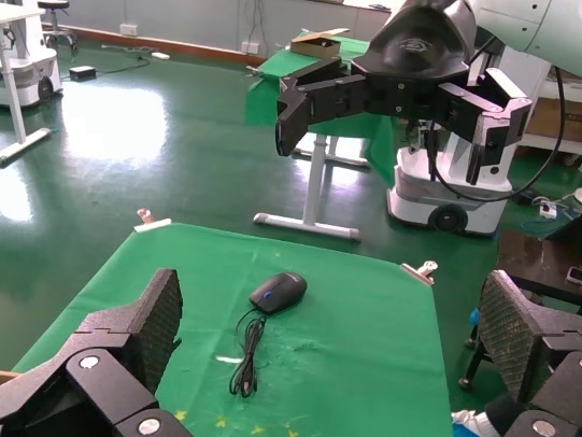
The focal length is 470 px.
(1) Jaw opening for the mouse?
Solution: Around 2.2 in across.
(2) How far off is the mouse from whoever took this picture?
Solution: Depth: 29.7 in.
